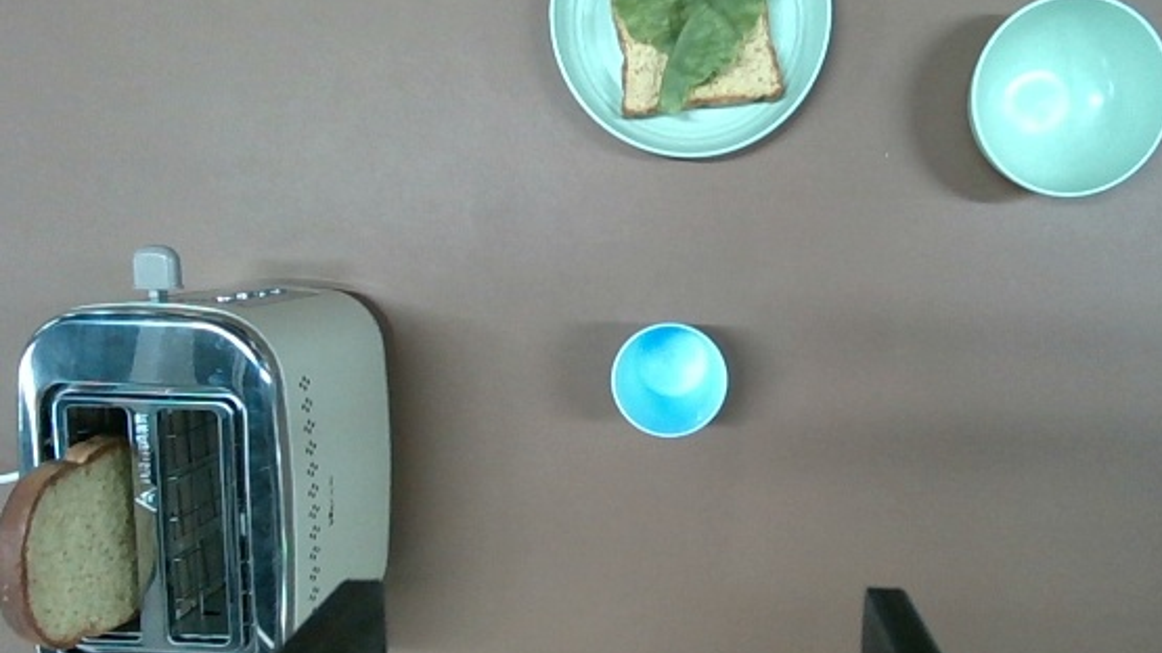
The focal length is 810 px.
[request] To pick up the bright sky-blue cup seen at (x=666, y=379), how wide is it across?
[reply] 8.2 centimetres, roughly.
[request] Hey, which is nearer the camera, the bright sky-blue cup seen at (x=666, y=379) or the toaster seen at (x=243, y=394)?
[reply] I'd say the toaster.
